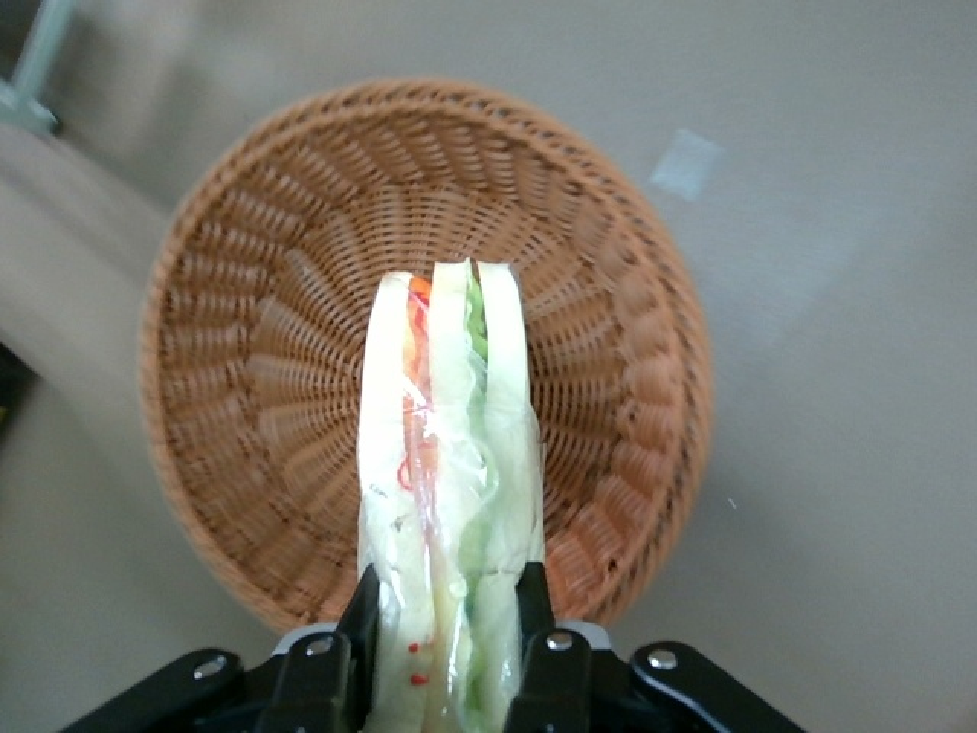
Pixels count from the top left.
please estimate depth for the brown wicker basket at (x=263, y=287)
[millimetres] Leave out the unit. 344
